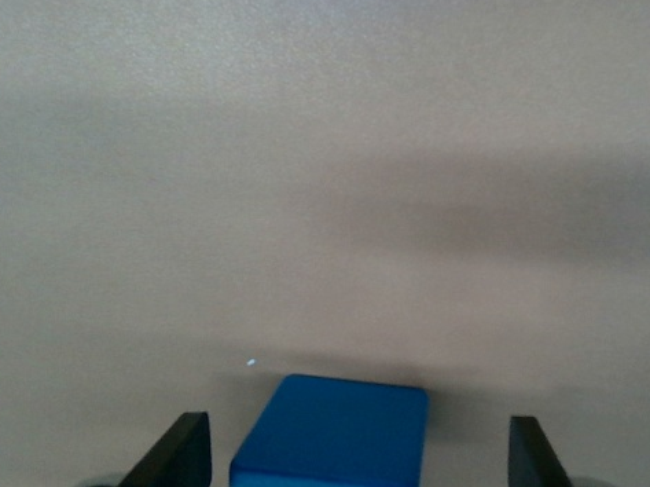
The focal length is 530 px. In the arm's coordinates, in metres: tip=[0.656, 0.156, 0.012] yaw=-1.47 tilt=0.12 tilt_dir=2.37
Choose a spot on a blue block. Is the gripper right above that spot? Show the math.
Blue block: at (331, 454)
Where the gripper would land: (365, 431)
Gap right in the image ≈ -0.005 m
Gap up in the image ≈ 0.008 m, ignoring height (the point only appears below the landing spot because of the viewpoint)
Image right, in the arm's axes = (cos(yaw), sin(yaw)) = (cos(-1.47), sin(-1.47)) = (0.101, -0.995)
Image up, in the arm's axes = (-sin(yaw), cos(yaw)) = (0.995, 0.101)
Move = gap right × image right + gap up × image up = -0.005 × (0.101, -0.995) + 0.008 × (0.995, 0.101) = (0.007, 0.006) m
New position = tip + move = (0.656, 0.156) + (0.007, 0.006) = (0.663, 0.162) m
Length of the move = √(0.007² + 0.006²) = 0.009 m
Lined up (within 0.02 m)? 0.009 < 0.02, so yes
